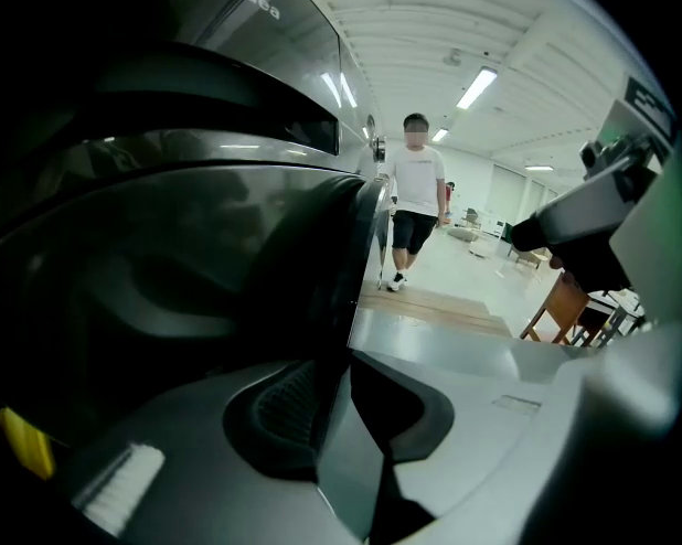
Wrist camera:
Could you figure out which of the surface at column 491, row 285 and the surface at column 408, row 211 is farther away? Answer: the surface at column 491, row 285
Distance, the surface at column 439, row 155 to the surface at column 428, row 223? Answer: 0.61 m
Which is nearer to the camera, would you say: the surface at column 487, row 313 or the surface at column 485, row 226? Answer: the surface at column 487, row 313
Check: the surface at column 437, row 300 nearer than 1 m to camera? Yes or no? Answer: no
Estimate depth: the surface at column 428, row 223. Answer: 1.35 m
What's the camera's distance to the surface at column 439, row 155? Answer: 1.13 m
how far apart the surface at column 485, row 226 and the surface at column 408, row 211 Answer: 5.23 m
